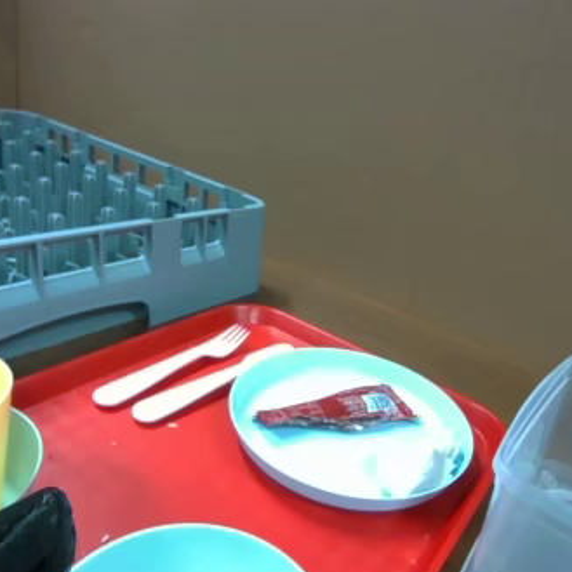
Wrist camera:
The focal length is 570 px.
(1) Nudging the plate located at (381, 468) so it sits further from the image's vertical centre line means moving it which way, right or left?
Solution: Right
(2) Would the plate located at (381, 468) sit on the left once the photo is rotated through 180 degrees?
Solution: Yes
